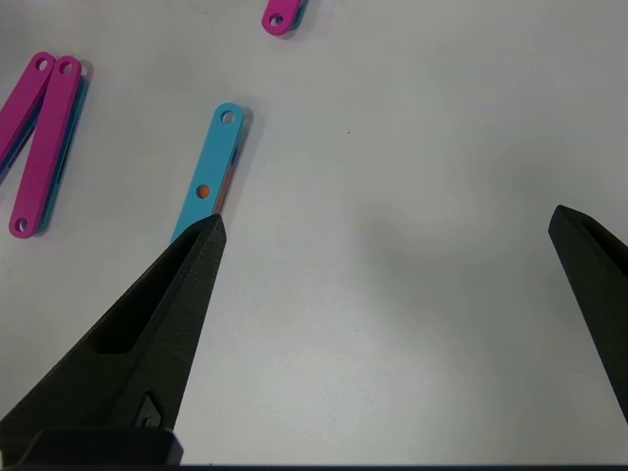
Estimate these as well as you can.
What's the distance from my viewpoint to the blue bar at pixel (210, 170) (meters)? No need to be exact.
Its depth is about 0.27 meters.
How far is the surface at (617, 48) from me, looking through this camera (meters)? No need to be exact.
Roughly 0.24 meters from the viewpoint.
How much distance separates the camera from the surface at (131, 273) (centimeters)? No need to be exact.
Looks like 29 centimeters.
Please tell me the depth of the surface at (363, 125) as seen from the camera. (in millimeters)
The surface at (363, 125) sits about 267 millimeters away.
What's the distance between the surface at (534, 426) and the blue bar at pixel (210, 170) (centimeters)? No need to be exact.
Somewhere around 24 centimeters.
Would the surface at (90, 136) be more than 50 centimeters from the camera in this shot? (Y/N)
N.
